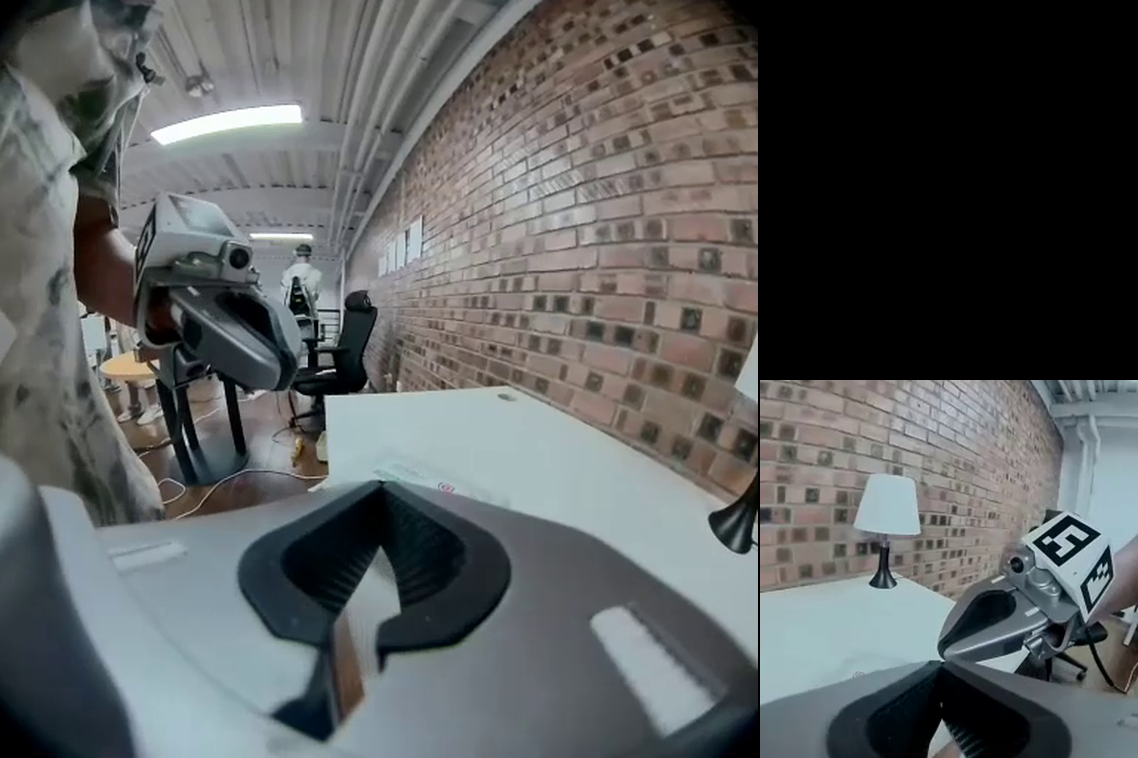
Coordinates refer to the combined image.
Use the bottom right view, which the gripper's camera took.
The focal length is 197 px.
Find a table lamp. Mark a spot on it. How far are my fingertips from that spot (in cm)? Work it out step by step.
Where the fingertips would meet: at (950, 657), depth ≈ 11.0 cm
Table lamp: at (884, 520), depth ≈ 53.2 cm
Ahead = object depth − fingertip depth = 53.2 − 11.0 = 42.2 cm
Right of the fingertips ≈ -15.1 cm
Down from the fingertips ≈ -17.9 cm
Total distance = √(ahead² + right² + down²) = √(42.2² + (-15.1)² + (-17.9)²) = 48.3 cm
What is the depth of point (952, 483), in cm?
93.4
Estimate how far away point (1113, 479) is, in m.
1.88
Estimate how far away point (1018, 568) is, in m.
0.20
